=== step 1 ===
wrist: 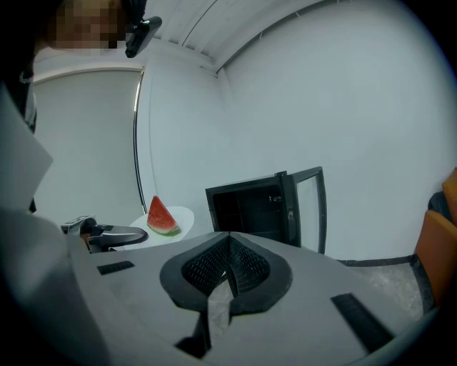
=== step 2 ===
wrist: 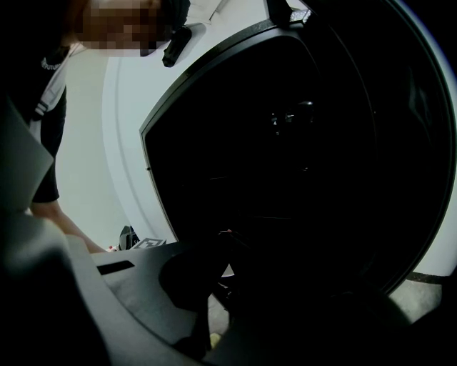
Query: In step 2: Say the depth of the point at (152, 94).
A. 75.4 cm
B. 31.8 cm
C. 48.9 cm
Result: C. 48.9 cm
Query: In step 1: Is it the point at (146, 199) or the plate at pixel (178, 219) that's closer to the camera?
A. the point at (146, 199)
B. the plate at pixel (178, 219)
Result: B. the plate at pixel (178, 219)
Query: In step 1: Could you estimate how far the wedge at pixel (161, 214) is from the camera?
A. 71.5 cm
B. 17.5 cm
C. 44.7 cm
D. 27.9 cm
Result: B. 17.5 cm
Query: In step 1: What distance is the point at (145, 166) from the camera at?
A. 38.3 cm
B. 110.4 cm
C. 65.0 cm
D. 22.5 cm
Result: C. 65.0 cm
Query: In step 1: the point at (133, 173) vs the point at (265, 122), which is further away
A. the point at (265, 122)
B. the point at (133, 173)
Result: A. the point at (265, 122)
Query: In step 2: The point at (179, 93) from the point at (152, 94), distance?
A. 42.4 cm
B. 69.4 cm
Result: B. 69.4 cm
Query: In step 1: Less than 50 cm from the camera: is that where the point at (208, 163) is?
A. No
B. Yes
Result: A. No
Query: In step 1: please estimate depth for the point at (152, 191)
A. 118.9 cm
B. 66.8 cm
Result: B. 66.8 cm
